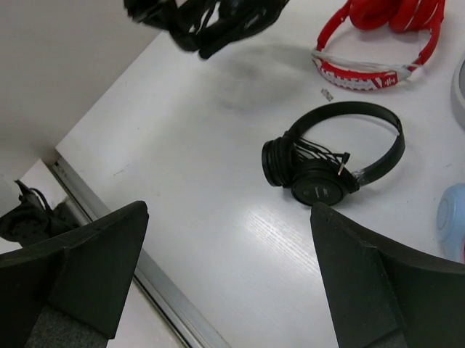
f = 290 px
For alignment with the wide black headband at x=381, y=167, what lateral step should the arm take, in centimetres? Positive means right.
+17.2
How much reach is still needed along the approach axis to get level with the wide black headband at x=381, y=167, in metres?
0.137
